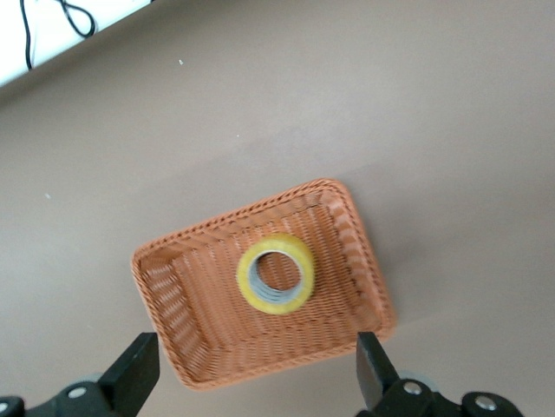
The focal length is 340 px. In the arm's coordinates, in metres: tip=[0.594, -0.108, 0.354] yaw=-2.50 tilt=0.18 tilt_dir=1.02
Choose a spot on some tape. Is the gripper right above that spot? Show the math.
Tape: pixel (270, 300)
Where the gripper would land: (313, 216)
Gap right in the image ~ -0.060 m
Gap up in the image ~ -0.119 m
Image right, in the arm's axes = (cos(yaw), sin(yaw)) = (cos(-2.50), sin(-2.50)) = (-0.801, -0.598)
Image up, in the arm's axes = (-sin(yaw), cos(yaw)) = (0.598, -0.801)
Move = gap right * image right + gap up * image up = -0.060 * (-0.801, -0.598) + (-0.119) * (0.598, -0.801) = (-0.023, 0.131) m
Goal = tip + move = (0.594, -0.108) + (-0.023, 0.131) = (0.571, 0.023) m
Length of the move = sqrt((-0.023)**2 + 0.131**2) = 0.133 m
Lined up (within 0.02 m)? 0.133 >= 0.02, so no
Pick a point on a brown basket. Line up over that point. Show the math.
Brown basket: pixel (220, 342)
Where the gripper would land: (313, 216)
Gap right in the image ~ -0.155 m
Gap up in the image ~ -0.215 m
Image right, in the arm's axes = (cos(yaw), sin(yaw)) = (cos(-2.50), sin(-2.50)) = (-0.801, -0.598)
Image up, in the arm's axes = (-sin(yaw), cos(yaw)) = (0.598, -0.801)
Move = gap right * image right + gap up * image up = -0.155 * (-0.801, -0.598) + (-0.215) * (0.598, -0.801) = (-0.004, 0.265) m
Goal = tip + move = (0.594, -0.108) + (-0.004, 0.265) = (0.590, 0.157) m
Length of the move = sqrt((-0.004)**2 + 0.265**2) = 0.265 m
Already lined up (within 0.02 m)? 0.265 >= 0.02, so no
